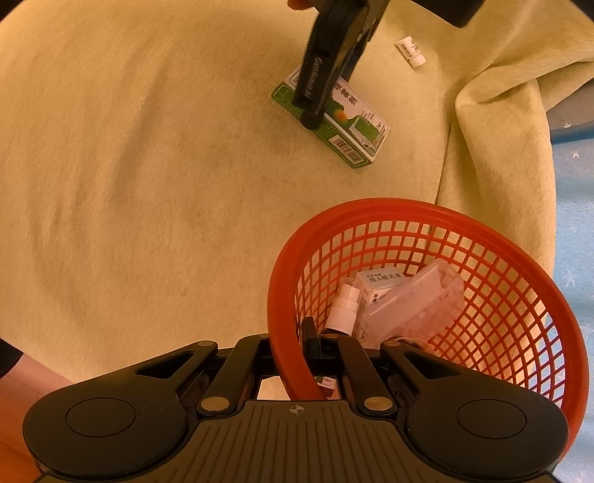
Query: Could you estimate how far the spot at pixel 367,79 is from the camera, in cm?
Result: 28.3 centimetres
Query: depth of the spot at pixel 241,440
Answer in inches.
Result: 1.8 inches
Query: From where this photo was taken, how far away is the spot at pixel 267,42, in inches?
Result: 8.9 inches
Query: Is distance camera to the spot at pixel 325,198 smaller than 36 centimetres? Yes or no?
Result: yes
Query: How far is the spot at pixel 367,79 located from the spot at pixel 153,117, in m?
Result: 0.256 metres
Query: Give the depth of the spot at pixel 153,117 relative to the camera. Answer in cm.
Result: 18.7 centimetres
